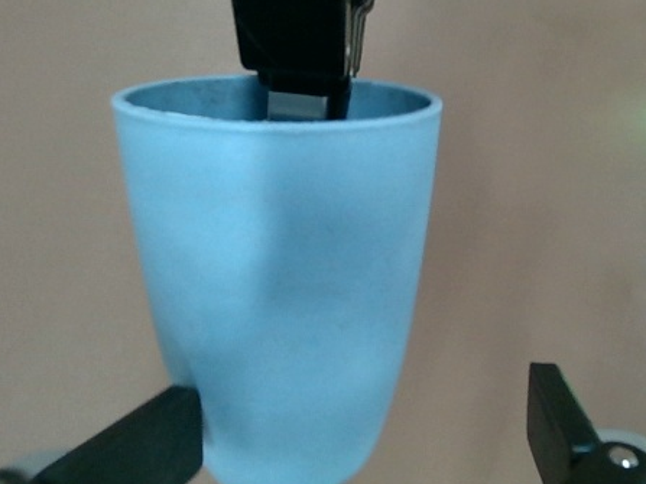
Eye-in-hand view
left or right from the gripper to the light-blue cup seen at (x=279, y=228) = left
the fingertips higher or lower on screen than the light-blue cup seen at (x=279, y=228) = lower
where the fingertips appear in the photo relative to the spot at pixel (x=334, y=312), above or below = below
